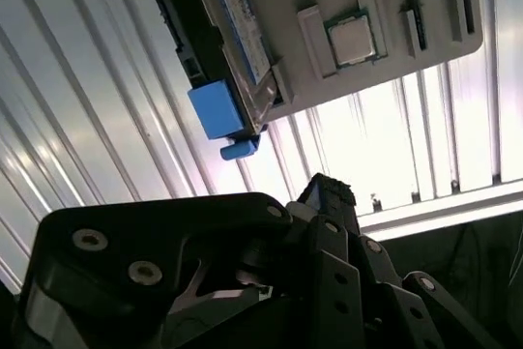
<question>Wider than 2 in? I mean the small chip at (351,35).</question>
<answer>no</answer>
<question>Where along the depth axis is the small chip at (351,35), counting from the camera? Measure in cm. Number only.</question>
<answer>30.3</answer>
